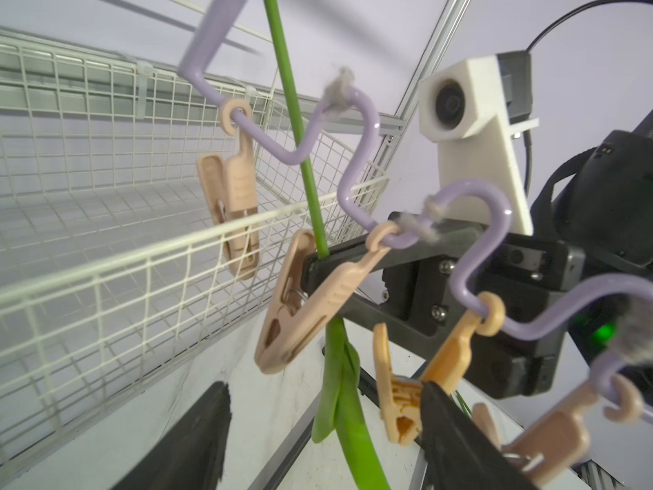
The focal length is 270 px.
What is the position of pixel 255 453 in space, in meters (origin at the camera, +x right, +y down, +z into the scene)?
(-0.100, 0.275, 0.392)

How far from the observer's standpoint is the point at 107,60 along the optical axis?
16.5cm

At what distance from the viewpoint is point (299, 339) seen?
11.3 centimetres

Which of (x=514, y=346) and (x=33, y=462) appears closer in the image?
(x=514, y=346)

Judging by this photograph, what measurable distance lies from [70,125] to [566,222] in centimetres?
32.0

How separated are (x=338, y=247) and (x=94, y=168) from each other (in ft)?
0.701

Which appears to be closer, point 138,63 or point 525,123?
point 525,123

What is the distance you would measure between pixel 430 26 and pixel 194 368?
28.02 inches

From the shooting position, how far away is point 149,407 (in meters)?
0.385

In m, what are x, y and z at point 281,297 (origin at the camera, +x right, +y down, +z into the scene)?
(-0.020, 0.022, 0.121)

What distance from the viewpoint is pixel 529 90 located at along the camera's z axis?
5.34 inches

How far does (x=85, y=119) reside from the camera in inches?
7.27

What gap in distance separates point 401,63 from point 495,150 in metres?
0.474

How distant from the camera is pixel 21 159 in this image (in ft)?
0.585

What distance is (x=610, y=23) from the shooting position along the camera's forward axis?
1.392 feet

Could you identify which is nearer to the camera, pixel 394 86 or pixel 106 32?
pixel 106 32

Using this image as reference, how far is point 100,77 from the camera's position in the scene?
0.166 meters

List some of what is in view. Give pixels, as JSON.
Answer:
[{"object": "beige clip", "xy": [306, 297]}]
